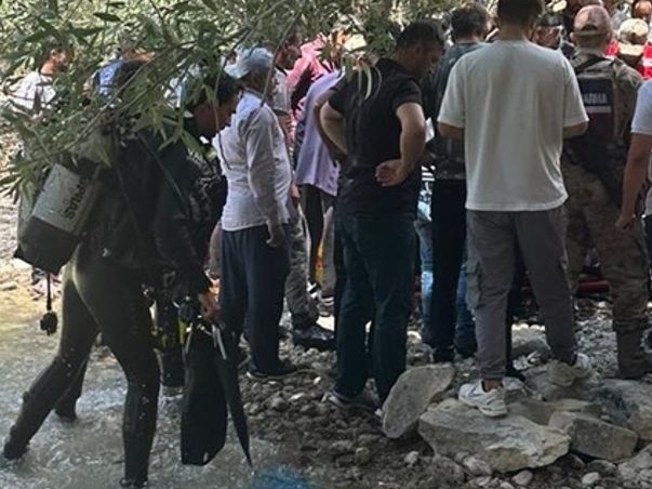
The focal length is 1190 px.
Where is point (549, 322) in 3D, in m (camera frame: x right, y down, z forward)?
(1.12, 0.39, 6.03)

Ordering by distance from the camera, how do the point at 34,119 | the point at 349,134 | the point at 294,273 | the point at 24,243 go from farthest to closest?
1. the point at 294,273
2. the point at 349,134
3. the point at 24,243
4. the point at 34,119

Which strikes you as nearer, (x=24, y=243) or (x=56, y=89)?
(x=56, y=89)

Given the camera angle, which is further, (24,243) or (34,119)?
(24,243)

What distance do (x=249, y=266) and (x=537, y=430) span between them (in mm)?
1812

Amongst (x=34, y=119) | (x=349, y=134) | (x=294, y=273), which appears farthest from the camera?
(x=294, y=273)

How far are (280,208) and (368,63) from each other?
5.59 ft

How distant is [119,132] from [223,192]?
255cm

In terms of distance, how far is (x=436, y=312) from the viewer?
6.87 m

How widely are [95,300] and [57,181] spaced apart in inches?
22.4

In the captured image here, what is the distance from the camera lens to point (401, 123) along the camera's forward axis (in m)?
5.85

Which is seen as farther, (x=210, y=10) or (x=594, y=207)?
(x=594, y=207)

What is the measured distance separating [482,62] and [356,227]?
105cm

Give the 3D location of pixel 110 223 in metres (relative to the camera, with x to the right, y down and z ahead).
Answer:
(-0.94, -0.09, 5.17)

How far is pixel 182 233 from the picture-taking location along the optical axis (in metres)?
5.15

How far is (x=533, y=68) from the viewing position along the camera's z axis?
560cm

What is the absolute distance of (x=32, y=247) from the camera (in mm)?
5070

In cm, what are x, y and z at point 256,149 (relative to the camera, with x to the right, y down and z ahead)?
(-36, -49, 619)

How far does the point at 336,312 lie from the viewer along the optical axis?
6602 mm

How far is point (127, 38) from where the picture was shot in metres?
3.27

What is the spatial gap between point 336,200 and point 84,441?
1893mm

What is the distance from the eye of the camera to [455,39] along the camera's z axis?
6624mm

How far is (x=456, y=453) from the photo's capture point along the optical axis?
5.77m
